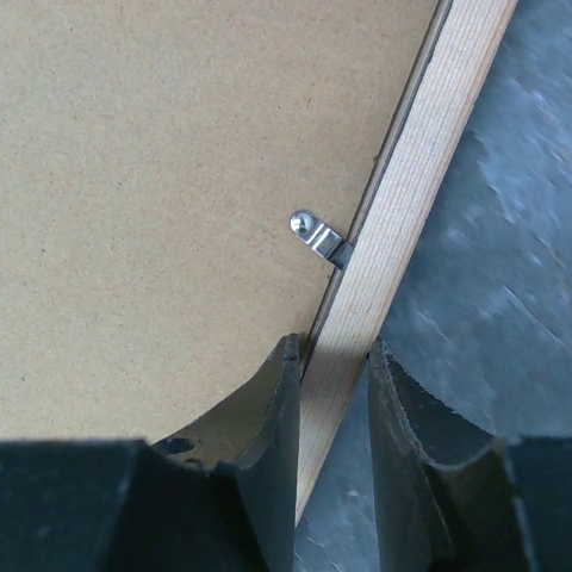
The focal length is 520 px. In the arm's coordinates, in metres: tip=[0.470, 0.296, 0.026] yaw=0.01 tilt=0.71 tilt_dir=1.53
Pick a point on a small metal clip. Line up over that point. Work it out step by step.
Small metal clip: pixel (312, 231)
Spot straight below the gripper: (335, 339)
Offset right in the picture ≈ -0.007 m
Offset up in the picture ≈ 0.033 m
Picture right, in the arm's axes = (cos(yaw), sin(yaw)) = (cos(0.01), sin(0.01)) = (1.000, 0.010)
Picture up, in the arm's axes = (-sin(yaw), cos(yaw)) = (-0.010, 1.000)
Move = offset right * picture right + offset up * picture up = -0.007 * (1.000, 0.010) + 0.033 * (-0.010, 1.000) = (-0.007, 0.033) m
Target = tip + move = (0.470, 0.296) + (-0.007, 0.033) = (0.463, 0.329) m
Length of the move = sqrt((-0.007)^2 + 0.033^2) = 0.034 m
Lined up before moving (within 0.02 m)? 0.034 >= 0.02, so no
